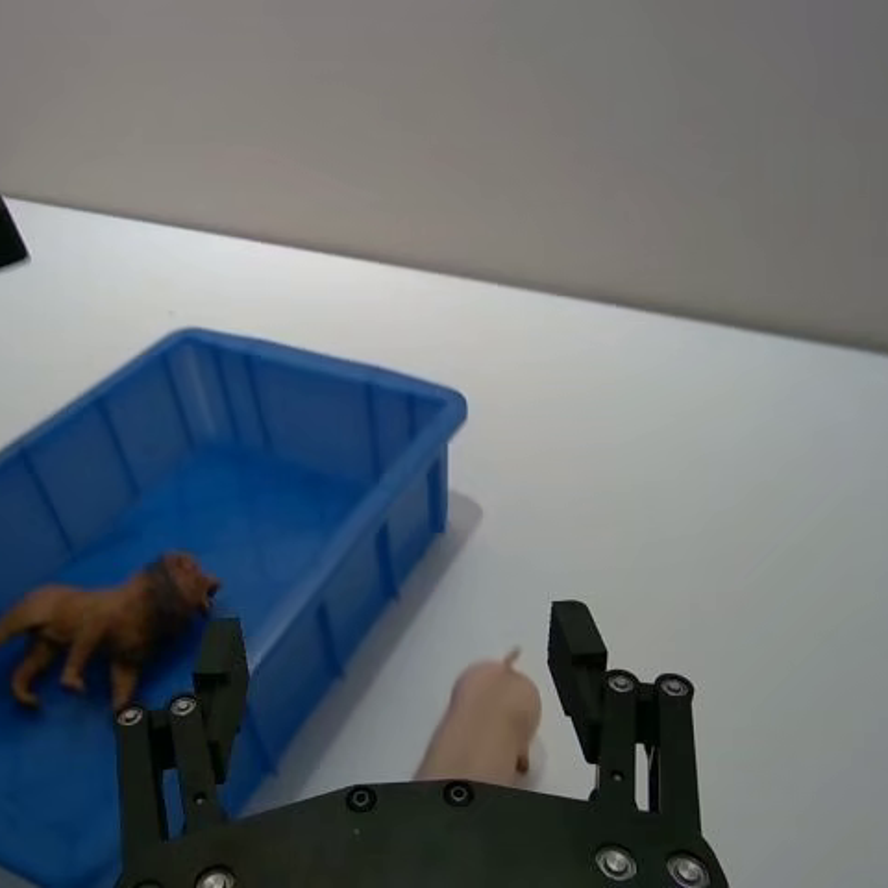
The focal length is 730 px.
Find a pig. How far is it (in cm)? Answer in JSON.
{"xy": [487, 726], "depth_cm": 23.0}
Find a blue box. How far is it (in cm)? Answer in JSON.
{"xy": [282, 463], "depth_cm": 40.8}
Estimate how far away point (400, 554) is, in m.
0.33
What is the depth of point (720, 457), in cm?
38.5
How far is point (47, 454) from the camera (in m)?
0.34
